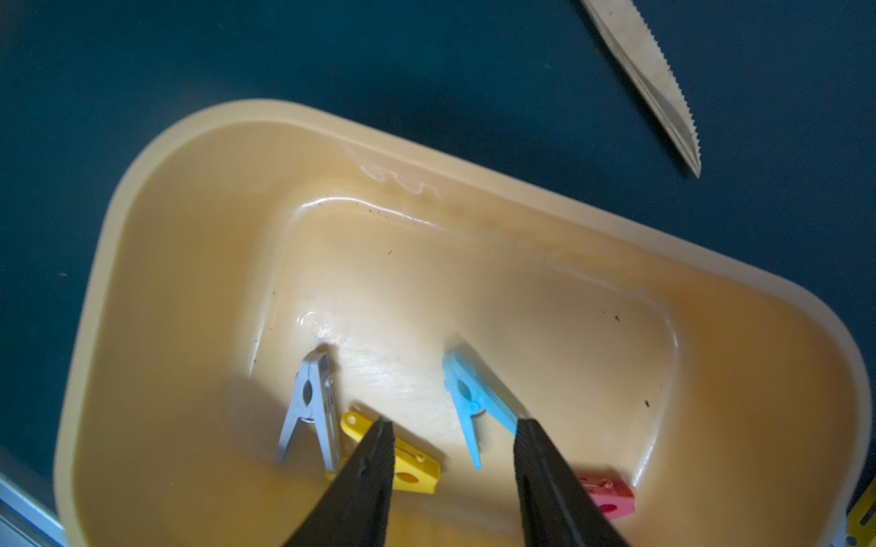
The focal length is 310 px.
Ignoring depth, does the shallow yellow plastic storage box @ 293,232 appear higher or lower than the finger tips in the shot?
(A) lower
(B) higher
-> (B)
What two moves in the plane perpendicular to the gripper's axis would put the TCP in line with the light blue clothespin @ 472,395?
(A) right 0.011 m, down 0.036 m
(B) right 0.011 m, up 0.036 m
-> (A)
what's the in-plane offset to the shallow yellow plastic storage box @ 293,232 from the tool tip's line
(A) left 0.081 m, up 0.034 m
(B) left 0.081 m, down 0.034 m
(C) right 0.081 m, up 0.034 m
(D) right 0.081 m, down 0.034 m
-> (A)
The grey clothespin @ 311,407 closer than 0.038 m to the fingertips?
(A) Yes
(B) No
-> (B)
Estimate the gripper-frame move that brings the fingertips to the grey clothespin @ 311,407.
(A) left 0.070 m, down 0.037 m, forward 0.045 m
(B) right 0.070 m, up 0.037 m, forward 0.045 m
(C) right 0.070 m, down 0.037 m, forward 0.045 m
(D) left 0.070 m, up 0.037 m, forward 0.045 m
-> (A)
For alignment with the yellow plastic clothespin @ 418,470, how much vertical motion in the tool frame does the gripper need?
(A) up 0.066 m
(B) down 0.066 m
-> (B)
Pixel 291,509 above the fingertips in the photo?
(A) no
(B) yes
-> (A)
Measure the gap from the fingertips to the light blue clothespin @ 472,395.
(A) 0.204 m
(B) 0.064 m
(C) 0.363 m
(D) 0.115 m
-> (B)
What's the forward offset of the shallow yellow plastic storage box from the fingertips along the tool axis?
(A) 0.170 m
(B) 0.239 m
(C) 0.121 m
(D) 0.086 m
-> (D)
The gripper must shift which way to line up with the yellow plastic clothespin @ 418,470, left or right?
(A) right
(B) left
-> (B)
